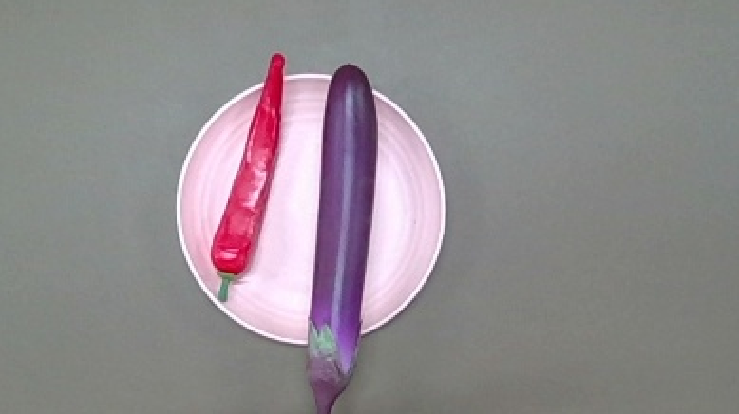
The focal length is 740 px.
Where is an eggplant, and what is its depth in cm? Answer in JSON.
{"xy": [342, 215], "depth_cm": 49.8}
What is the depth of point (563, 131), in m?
0.560
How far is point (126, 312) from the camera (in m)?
0.566
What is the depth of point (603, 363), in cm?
57.6
